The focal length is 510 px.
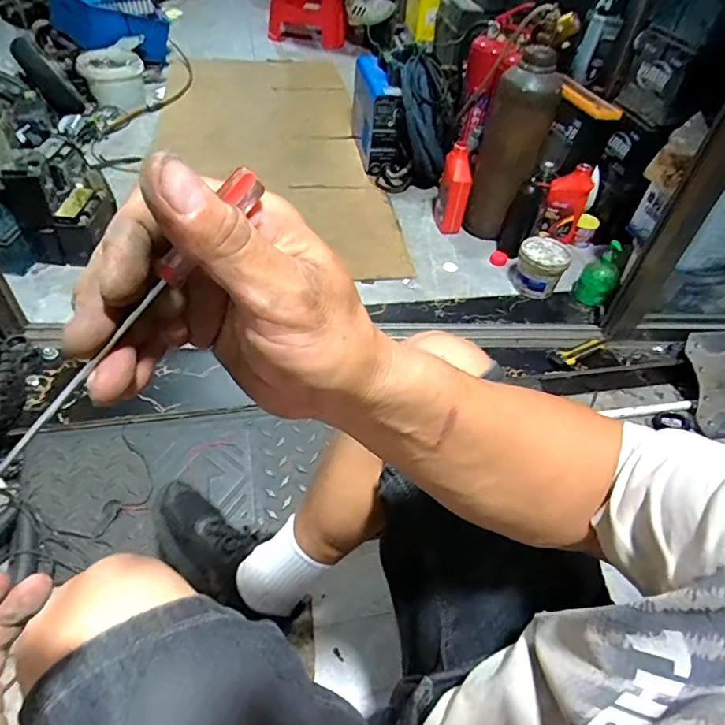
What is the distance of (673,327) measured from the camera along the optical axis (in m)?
1.188

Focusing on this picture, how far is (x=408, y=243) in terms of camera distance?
141.0 centimetres

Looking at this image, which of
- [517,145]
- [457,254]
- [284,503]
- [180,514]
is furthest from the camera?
[457,254]

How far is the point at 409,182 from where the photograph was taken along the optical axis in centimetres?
159.6

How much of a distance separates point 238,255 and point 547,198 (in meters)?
1.333

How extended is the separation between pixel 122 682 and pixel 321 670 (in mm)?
522

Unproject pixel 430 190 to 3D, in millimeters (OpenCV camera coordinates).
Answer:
(212, -535, 1585)

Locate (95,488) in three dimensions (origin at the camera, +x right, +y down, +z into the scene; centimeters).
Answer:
(-45.6, 21.6, 87.3)

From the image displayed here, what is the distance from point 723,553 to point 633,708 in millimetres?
101

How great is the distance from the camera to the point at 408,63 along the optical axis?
151.5 cm

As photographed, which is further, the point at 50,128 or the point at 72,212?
the point at 50,128

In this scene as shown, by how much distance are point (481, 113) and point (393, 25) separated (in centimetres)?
113.1

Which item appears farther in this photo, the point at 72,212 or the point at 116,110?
the point at 116,110

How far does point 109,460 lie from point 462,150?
1.116 meters

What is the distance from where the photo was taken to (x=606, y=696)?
0.984 ft

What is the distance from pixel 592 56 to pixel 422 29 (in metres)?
0.606

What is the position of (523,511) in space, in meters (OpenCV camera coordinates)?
(0.104, 0.096, 0.329)

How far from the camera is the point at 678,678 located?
0.912ft

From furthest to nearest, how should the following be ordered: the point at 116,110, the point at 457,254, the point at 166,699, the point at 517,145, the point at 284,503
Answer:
1. the point at 116,110
2. the point at 457,254
3. the point at 517,145
4. the point at 284,503
5. the point at 166,699

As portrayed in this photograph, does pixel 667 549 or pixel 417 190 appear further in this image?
pixel 417 190

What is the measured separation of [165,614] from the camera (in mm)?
347

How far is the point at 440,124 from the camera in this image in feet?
5.040

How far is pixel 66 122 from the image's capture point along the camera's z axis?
1.652 meters
